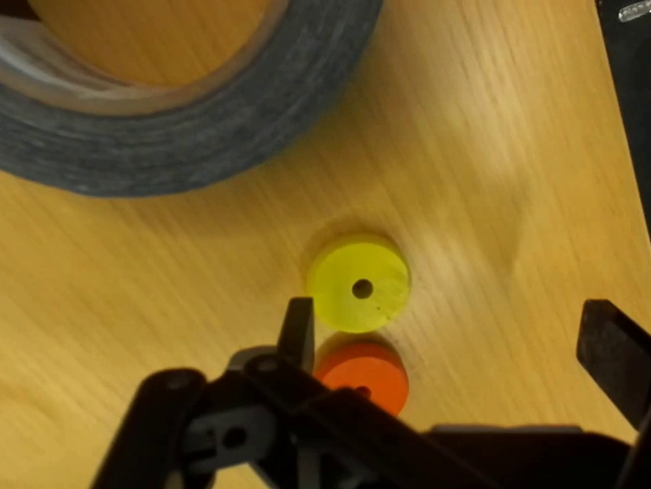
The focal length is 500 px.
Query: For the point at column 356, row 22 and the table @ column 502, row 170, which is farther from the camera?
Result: The table @ column 502, row 170
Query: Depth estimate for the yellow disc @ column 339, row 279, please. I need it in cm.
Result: 17.3 centimetres
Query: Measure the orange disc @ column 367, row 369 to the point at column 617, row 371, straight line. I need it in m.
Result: 0.085 metres
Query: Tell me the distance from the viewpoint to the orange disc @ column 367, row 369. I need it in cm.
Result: 18.6 centimetres
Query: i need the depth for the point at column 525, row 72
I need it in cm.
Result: 16.2 centimetres
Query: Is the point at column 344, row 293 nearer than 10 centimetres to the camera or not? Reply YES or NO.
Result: NO
